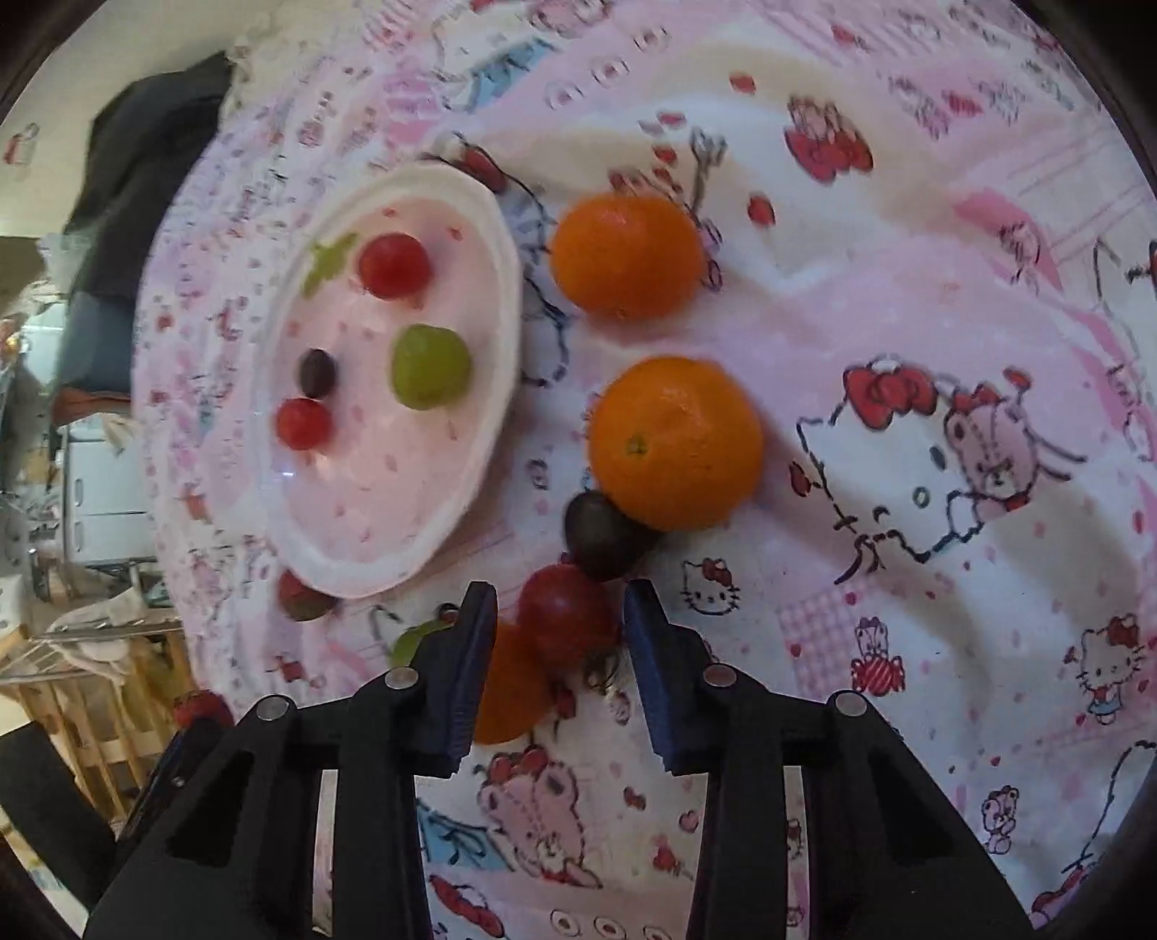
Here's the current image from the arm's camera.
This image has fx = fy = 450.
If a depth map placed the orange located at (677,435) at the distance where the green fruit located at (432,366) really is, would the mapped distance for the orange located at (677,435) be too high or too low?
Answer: too high
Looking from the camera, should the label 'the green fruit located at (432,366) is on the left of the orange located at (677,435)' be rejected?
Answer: no
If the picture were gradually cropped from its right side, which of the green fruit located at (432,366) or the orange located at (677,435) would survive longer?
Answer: the green fruit
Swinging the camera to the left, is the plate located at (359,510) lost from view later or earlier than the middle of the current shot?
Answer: later
